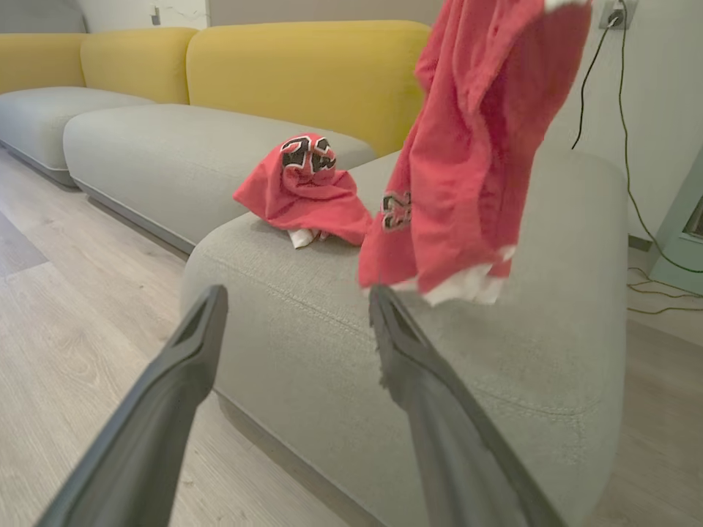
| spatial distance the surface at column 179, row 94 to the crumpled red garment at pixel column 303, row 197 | 1.62 meters |
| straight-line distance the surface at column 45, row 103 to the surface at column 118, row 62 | 0.63 meters |
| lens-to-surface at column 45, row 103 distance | 1.40 meters |
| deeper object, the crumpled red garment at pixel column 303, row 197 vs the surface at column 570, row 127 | the surface at column 570, row 127 |
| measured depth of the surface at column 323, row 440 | 0.44 meters |
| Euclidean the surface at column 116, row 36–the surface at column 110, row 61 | 0.15 meters |
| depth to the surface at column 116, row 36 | 1.83 meters |
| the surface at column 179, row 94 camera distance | 1.66 meters |
